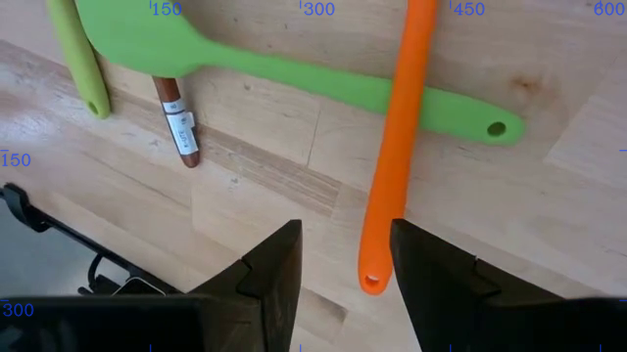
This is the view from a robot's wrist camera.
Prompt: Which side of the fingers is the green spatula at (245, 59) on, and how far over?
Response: 42 millimeters to the left

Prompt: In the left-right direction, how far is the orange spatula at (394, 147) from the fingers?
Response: 21 millimeters to the right

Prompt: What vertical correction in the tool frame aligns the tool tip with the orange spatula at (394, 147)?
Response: 23 millimeters up

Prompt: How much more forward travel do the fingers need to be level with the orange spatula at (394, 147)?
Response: 27 millimeters

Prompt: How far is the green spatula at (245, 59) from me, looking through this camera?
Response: 141 millimeters

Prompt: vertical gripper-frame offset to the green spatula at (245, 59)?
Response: 56 millimeters up

